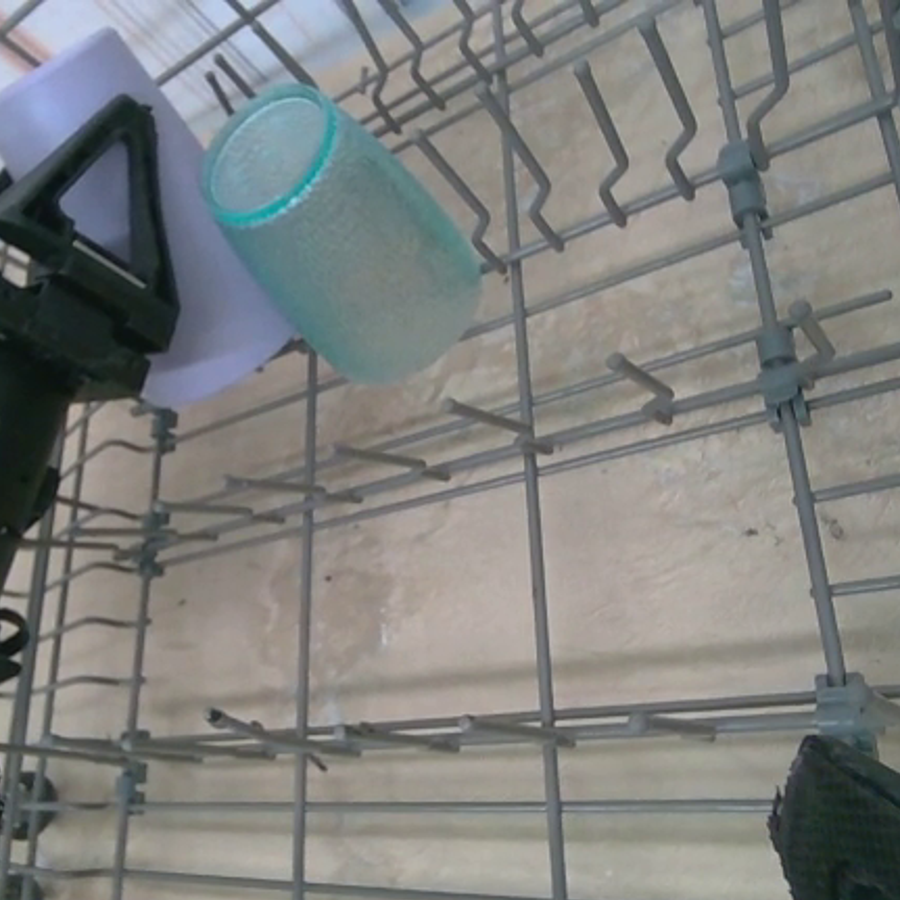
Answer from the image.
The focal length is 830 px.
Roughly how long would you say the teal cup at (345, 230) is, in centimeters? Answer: 11.3 centimeters.
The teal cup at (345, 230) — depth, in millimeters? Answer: 273 millimeters.
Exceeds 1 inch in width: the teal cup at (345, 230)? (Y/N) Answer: Y.
